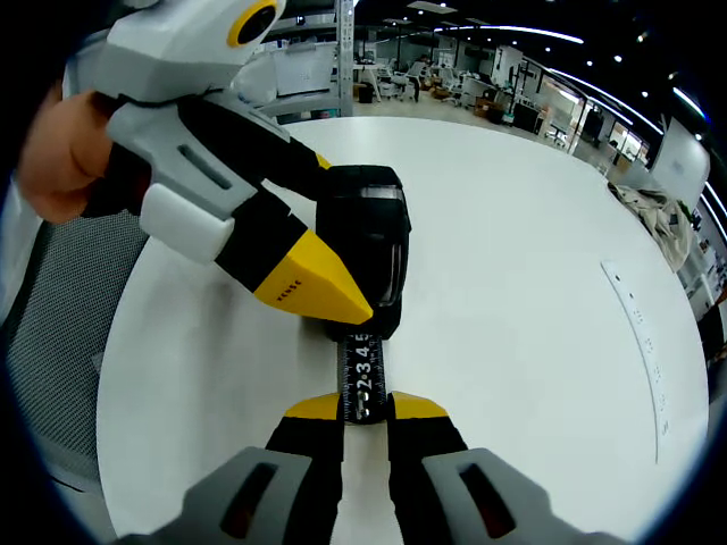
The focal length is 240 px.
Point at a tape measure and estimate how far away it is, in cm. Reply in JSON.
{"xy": [361, 349], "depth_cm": 12.8}
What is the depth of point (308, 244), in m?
0.08
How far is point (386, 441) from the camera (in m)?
0.11
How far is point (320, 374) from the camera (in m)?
0.14
